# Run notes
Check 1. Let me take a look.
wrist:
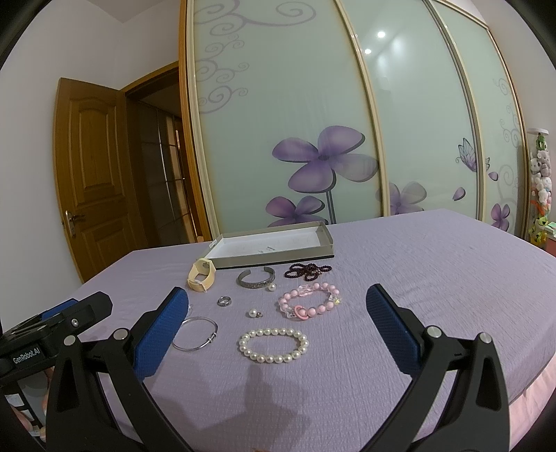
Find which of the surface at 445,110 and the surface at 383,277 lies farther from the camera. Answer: The surface at 445,110
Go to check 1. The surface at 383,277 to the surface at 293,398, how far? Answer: About 0.235 meters
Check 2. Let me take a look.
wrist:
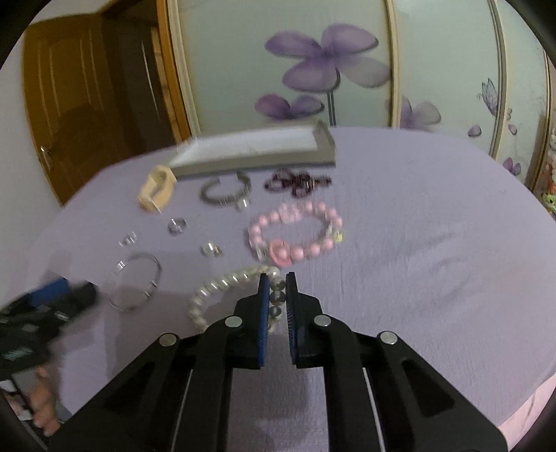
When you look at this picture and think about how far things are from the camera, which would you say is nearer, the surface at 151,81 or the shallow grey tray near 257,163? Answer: The shallow grey tray near 257,163
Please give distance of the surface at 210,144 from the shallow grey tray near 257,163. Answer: About 0.223 meters
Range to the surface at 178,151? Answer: About 0.385 meters
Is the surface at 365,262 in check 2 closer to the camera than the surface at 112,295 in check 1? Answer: Yes
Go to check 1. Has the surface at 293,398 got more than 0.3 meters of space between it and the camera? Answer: No
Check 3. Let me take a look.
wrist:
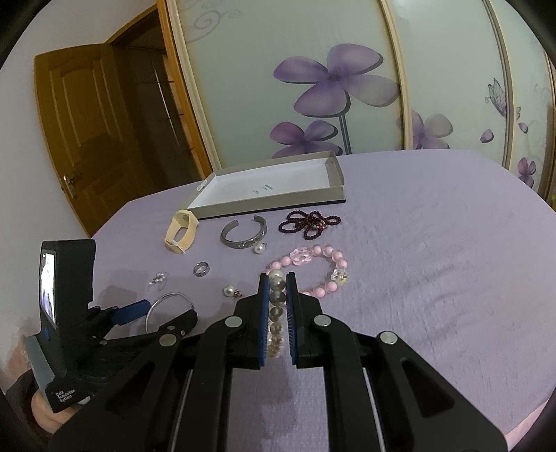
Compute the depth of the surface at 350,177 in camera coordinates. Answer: About 0.379 meters
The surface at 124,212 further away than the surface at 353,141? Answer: No
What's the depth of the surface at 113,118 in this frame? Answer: About 1.144 meters
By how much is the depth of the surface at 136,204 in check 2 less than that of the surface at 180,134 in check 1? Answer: 2.602 meters
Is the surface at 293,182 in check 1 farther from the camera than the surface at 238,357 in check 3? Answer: Yes
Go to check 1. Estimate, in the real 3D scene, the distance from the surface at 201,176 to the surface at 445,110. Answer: About 1.364 meters
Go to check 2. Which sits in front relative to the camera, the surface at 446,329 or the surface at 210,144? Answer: The surface at 446,329
